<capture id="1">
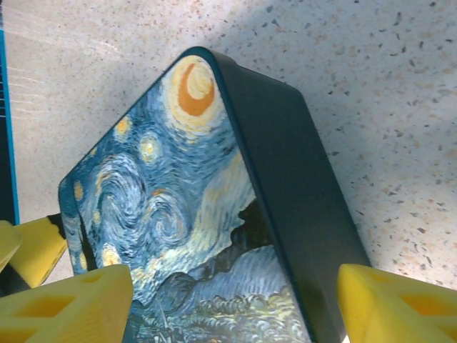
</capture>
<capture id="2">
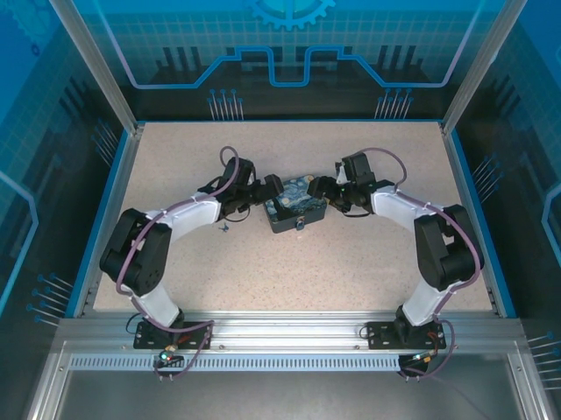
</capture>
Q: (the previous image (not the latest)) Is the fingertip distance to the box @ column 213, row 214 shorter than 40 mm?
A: Yes
